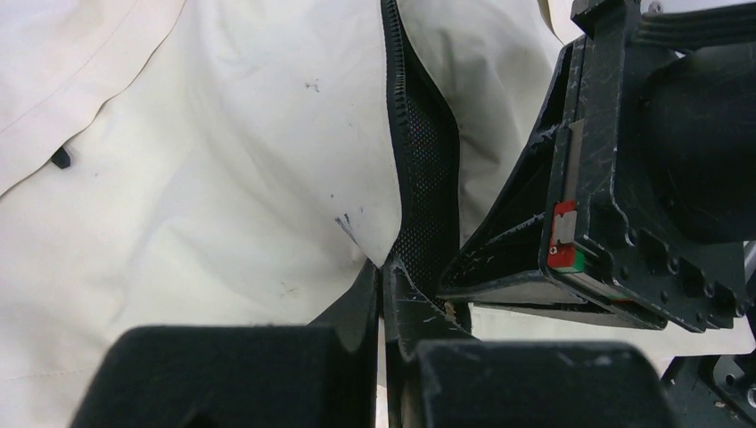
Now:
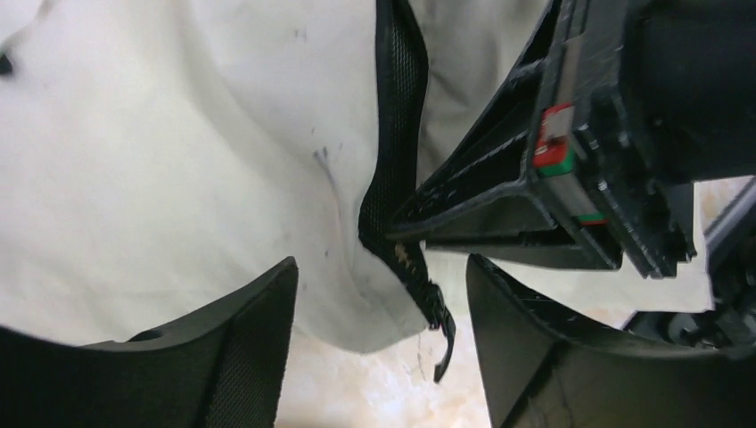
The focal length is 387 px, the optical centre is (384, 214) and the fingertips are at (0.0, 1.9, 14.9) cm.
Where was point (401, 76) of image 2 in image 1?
[424, 147]
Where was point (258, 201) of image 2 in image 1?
[278, 261]
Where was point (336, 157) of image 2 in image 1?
[358, 222]
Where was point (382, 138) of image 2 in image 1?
[404, 205]
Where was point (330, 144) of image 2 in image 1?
[350, 210]
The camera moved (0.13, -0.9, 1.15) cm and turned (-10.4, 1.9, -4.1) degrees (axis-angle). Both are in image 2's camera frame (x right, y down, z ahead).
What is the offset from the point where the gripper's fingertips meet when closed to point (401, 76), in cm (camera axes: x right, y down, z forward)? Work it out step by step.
In image 1: (424, 147)
Lens distortion: too large to triangulate
Estimated depth ≈ 21.4 cm
Right of the camera = (x − centre x) × depth / focal length = (401 − 384) × 21.4 / 387 = 0.9 cm
Down from the camera = (y − centre y) × depth / focal length = (76 − 214) × 21.4 / 387 = -7.6 cm
From the fingertips = (right, down, depth) − fingertips = (0.9, -7.6, 21.4) − (0.0, 1.9, 14.9) = (0.9, -9.5, 6.5) cm
Between the fingers? no
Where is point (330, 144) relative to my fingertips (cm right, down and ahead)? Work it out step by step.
In image 1: (350, 210)
Lens distortion: small
With the camera's turn undone = (350, 210) rotated by (10.4, -1.9, 4.1) degrees = (339, 136)
Parallax in x = 339 − 330 = 9 px, too small to triangulate
Estimated depth ≈ 20.4 cm
Right of the camera = (x − centre x) × depth / focal length = (330 − 384) × 20.4 / 387 = -2.8 cm
Down from the camera = (y − centre y) × depth / focal length = (144 − 214) × 20.4 / 387 = -3.7 cm
From the fingertips = (right, down, depth) − fingertips = (-2.8, -3.7, 20.4) − (0.0, 1.9, 14.9) = (-2.8, -5.6, 5.5) cm
Between the fingers? no
